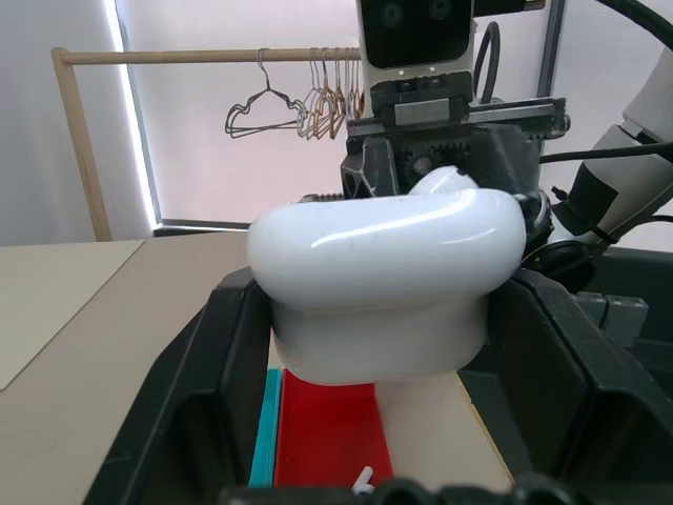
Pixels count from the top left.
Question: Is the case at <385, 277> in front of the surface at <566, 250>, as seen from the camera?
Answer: Yes

